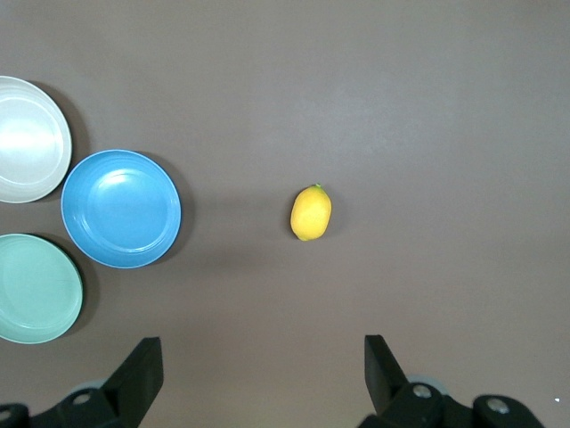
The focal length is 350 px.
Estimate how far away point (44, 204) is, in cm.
59.3
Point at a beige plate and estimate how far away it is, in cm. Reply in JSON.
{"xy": [31, 137], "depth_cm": 57.0}
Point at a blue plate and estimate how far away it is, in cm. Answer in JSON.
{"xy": [122, 208], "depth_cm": 58.4}
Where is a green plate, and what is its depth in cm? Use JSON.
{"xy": [35, 288], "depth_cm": 60.3}
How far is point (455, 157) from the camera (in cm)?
57.1
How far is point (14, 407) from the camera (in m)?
0.099
